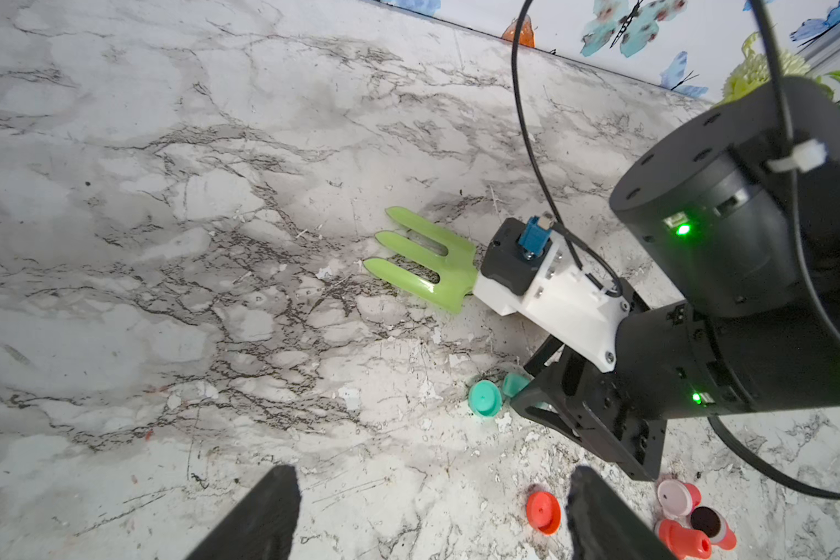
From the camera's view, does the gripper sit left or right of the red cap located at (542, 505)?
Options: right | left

left

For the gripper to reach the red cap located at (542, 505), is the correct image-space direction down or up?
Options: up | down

down

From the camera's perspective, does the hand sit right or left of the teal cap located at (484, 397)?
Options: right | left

left

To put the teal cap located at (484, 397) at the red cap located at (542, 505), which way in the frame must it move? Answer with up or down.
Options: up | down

down

